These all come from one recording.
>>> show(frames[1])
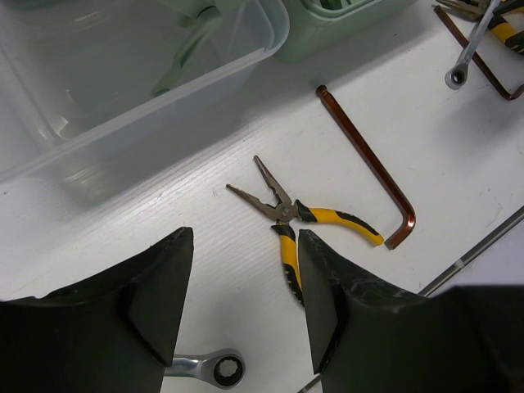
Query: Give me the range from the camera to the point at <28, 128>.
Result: 26.7 centimetres
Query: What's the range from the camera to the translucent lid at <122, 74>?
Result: 28.5 centimetres
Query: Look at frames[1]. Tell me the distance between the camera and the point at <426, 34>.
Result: 35.8 centimetres
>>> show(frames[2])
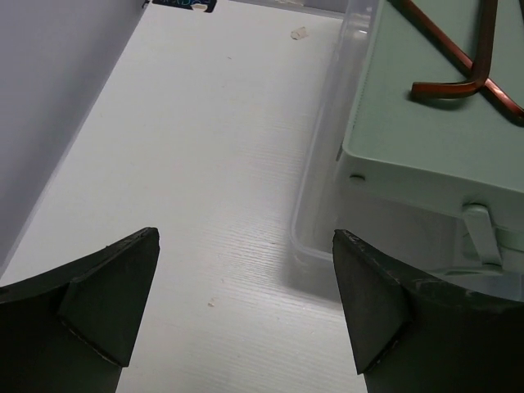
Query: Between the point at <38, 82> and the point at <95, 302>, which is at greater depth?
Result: the point at <38, 82>
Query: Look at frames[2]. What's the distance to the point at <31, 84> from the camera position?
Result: 40.9 centimetres
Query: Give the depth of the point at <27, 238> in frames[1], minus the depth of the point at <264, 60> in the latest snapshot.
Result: -23.8 centimetres
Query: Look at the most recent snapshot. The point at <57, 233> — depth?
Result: 39.9 centimetres
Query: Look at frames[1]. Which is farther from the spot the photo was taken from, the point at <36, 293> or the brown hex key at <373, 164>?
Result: the brown hex key at <373, 164>
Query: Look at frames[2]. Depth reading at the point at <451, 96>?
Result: 22.5 centimetres
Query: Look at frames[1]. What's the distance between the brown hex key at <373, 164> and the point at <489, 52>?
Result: 21.2 centimetres
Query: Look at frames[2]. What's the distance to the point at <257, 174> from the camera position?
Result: 42.6 centimetres
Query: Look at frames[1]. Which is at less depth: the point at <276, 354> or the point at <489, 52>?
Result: the point at <276, 354>
